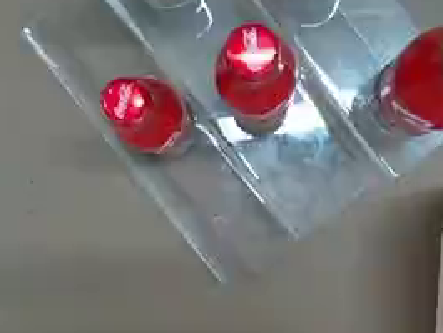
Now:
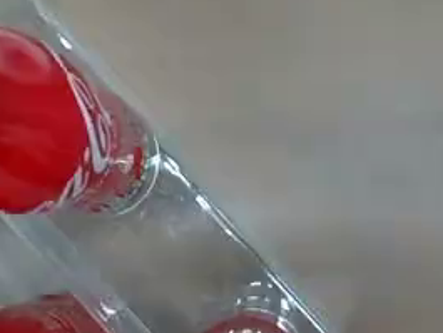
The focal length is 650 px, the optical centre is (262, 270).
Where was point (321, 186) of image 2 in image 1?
[428, 17]
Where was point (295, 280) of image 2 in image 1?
hidden
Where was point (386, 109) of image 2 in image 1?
out of view
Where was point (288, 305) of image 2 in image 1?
hidden
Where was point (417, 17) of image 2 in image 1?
out of view
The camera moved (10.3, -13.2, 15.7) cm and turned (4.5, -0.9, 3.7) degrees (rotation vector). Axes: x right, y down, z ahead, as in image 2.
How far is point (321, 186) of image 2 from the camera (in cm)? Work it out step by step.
Match in image 1: (428, 17)
Lens distortion: small
Corrected for the turn = (428, 17) rotated by (-4.5, 0.9, -3.7) degrees = (420, 63)
Disparity in y = 63 - 186 = -123 px
Pixels from centre = 63 - 270 = -207 px
Depth = (focal length * move down - pixels from centre * move ahead) / disparity = (650 * (-13.2) - (-207) * 15.7) / (-123) = (-8580 - (-3249.9)) / (-123) = -5330.1 / (-123) = 43.3 cm
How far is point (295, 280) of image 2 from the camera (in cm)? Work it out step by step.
Match in image 1: hidden, so can't triangulate
Estimated depth ~ 43.3 cm
